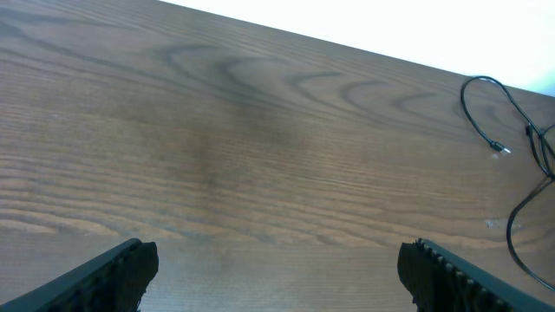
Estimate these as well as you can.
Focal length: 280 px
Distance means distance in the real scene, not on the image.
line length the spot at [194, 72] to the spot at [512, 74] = 64.3 cm
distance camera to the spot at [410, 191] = 44.8 cm
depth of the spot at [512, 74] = 58.9 cm
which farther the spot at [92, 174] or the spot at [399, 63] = the spot at [399, 63]
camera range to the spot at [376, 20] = 46.3 cm
